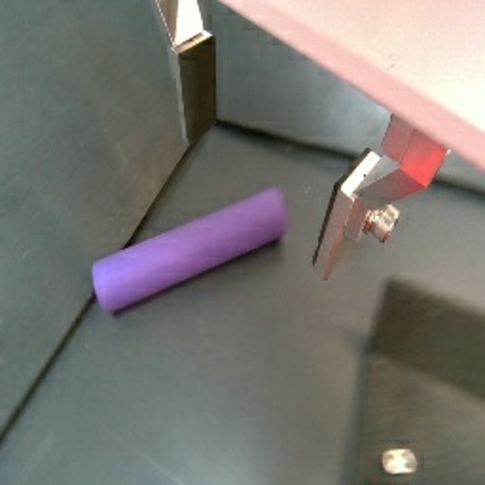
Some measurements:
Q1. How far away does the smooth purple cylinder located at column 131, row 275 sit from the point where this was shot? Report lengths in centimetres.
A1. 22.0 centimetres.

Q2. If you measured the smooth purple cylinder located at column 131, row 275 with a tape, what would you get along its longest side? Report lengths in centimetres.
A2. 15.1 centimetres.

